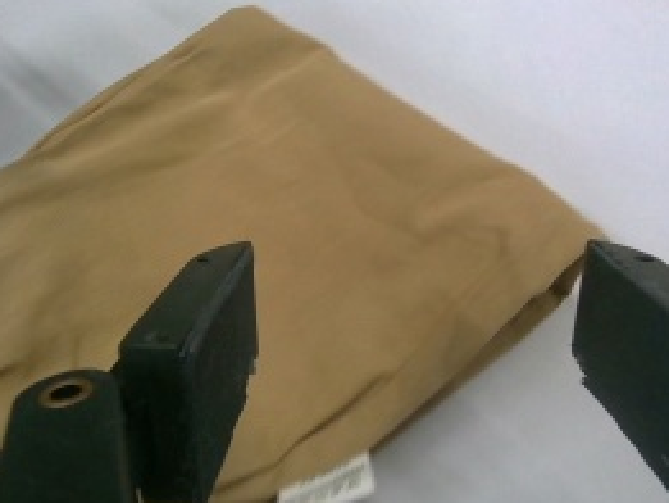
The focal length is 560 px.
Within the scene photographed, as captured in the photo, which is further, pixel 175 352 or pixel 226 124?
pixel 226 124

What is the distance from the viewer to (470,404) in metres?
0.165

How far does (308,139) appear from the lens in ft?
0.698

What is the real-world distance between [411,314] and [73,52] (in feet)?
0.760

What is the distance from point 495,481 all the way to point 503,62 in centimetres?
17.2

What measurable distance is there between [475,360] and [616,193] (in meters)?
0.083

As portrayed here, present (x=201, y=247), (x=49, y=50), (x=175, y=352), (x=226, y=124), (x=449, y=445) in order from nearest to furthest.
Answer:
1. (x=175, y=352)
2. (x=449, y=445)
3. (x=201, y=247)
4. (x=226, y=124)
5. (x=49, y=50)

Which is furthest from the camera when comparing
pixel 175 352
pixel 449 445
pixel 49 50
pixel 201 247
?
pixel 49 50

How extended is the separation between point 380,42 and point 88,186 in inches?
5.58

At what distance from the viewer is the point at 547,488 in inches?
5.87

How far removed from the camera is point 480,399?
165 millimetres

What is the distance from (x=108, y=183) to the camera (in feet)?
0.717

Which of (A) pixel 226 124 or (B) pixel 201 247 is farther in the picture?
(A) pixel 226 124

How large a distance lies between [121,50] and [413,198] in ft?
0.603

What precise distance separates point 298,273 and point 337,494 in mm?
72

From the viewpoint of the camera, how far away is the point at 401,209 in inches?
7.46

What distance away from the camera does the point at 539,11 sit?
0.251 metres

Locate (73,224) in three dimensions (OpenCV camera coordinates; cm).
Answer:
(-9.6, -1.0, 21.1)

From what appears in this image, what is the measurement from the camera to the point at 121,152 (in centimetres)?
22.4

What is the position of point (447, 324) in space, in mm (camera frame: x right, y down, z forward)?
(34, 22, 165)

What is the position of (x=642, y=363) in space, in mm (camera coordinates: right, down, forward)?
(46, 17, 81)

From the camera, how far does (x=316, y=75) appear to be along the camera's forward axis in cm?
22.6

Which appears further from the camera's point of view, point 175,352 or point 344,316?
point 344,316
